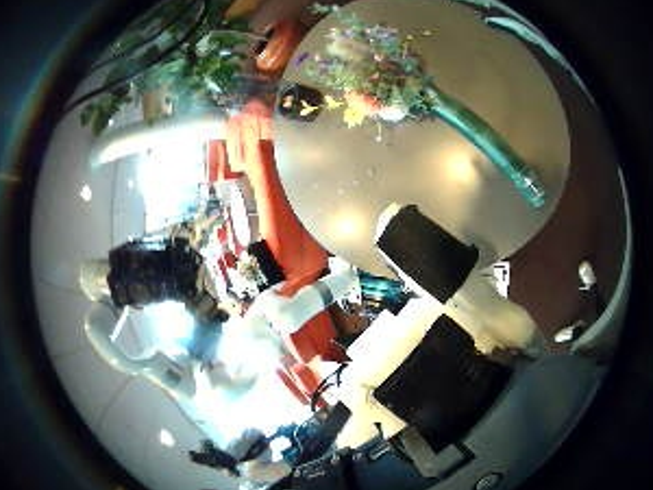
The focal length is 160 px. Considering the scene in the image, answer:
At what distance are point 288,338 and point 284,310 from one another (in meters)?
1.565

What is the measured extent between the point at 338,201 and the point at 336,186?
0.147 ft

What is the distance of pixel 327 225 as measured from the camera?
1.749 feet

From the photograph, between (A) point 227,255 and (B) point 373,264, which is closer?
(B) point 373,264

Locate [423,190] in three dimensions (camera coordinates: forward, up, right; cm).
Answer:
(29.5, 11.2, 19.8)

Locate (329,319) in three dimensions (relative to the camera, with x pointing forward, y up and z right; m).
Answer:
(1.983, -0.948, 0.040)

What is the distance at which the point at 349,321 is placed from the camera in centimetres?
172.0

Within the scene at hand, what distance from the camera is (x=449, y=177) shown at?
0.248 meters

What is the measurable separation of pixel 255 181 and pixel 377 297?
1.128 metres

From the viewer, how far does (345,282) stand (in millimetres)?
577

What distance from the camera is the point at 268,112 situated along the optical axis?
16.64 inches

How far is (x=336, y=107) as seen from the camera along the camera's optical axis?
1.209 feet

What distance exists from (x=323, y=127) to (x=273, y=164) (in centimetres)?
73.5

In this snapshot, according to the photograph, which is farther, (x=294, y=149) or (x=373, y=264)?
(x=294, y=149)

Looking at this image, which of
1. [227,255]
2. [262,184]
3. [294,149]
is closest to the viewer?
[294,149]

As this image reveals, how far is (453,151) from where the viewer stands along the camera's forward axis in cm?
22.5

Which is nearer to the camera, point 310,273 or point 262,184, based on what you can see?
point 262,184

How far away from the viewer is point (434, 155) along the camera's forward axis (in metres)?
0.255

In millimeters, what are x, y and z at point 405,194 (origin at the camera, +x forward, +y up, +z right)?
(326, 109, 173)

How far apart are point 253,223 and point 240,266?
3.299ft

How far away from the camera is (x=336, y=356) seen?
2.066 meters

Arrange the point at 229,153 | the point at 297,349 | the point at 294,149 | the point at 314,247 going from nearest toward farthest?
1. the point at 294,149
2. the point at 314,247
3. the point at 297,349
4. the point at 229,153

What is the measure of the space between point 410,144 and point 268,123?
1398 millimetres
